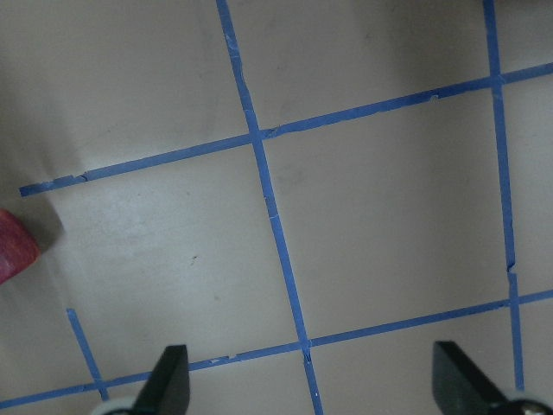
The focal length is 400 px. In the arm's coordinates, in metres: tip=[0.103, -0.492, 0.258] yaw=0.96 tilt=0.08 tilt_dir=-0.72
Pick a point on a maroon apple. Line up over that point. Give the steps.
Maroon apple: pixel (20, 251)
Where the gripper would land: (292, 215)
Gap right in the picture ≈ -0.265 m
Gap up in the picture ≈ -0.022 m
Picture right, in the arm's axes = (cos(yaw), sin(yaw)) = (cos(0.96), sin(0.96)) = (0.574, 0.819)
Picture up, in the arm's axes = (-sin(yaw), cos(yaw)) = (-0.819, 0.574)
Move = gap right × picture right + gap up × picture up = -0.265 × (0.574, 0.819) + (-0.022) × (-0.819, 0.574) = (-0.134, -0.230) m
Target = tip + move = (0.103, -0.492) + (-0.134, -0.230) = (-0.031, -0.722) m
Length of the move = √((-0.134)² + (-0.230)²) = 0.266 m
Lined up before moving (within 0.02 m)? 0.266 ≥ 0.02, so no
